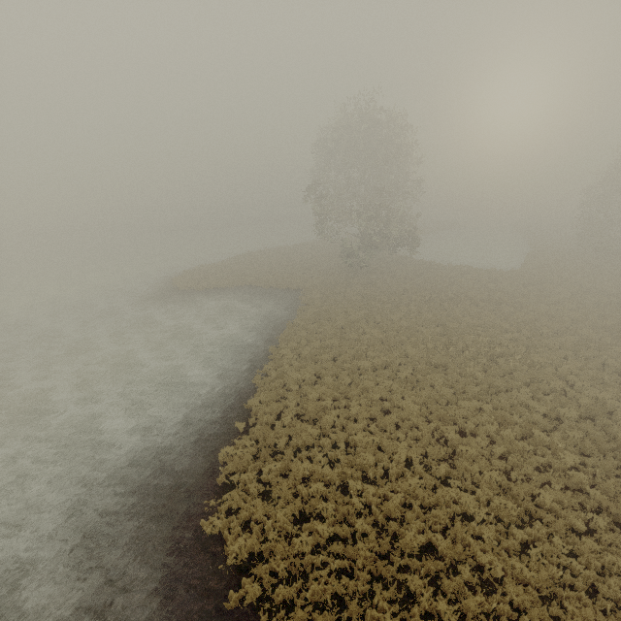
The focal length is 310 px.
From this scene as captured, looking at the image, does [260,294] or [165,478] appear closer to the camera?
[165,478]

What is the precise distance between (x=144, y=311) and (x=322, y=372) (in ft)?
66.5

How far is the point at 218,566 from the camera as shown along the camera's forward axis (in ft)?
30.4

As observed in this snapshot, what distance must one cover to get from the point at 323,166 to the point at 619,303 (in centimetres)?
3183

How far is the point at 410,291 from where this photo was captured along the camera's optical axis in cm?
2988

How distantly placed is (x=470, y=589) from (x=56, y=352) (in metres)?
27.2

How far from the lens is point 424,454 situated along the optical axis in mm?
12656

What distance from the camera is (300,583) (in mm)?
8578

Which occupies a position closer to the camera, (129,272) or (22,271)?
(129,272)

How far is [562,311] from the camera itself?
956 inches

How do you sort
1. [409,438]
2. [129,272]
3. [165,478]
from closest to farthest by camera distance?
[165,478], [409,438], [129,272]

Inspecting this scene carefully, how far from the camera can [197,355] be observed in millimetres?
21250

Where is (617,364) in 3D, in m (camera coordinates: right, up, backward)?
(16.89, -2.96, -17.08)

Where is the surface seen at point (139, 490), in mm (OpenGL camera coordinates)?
(-6507, -6839, -11797)

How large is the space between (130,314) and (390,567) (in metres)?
28.3

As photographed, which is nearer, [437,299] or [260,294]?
[437,299]

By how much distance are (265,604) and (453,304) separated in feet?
79.0

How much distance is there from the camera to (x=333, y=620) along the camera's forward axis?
26.1ft

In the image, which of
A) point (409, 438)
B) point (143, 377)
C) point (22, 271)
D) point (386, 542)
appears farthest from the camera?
point (22, 271)

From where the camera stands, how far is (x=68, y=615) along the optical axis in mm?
8414

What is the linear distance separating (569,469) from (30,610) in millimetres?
17988
